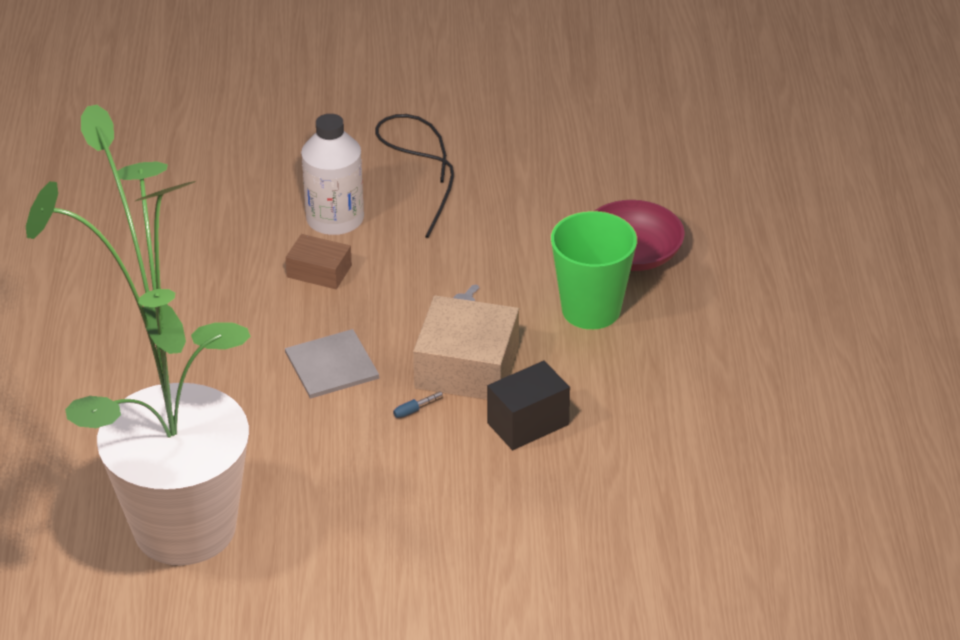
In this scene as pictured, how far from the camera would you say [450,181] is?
256.5cm

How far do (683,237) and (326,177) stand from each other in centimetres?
38.6

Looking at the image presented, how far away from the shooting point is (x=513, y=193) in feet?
8.386

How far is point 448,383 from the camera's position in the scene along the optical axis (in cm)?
230.5

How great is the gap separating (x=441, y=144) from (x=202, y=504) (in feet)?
2.241

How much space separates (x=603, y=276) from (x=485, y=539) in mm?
320

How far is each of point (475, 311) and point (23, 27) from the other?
804mm

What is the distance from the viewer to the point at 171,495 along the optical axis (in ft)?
6.741

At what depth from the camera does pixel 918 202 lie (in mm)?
2542

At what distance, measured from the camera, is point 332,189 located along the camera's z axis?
2.462m

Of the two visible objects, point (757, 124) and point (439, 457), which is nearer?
point (439, 457)

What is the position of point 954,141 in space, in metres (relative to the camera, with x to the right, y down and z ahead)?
(0.542, -0.204, 2.624)

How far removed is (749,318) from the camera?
7.871ft

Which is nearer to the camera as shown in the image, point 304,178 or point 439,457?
point 439,457

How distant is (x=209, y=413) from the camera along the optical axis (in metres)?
2.118

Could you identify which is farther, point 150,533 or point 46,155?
point 46,155

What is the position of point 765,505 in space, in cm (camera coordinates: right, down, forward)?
(27.3, 17.8, 219.9)
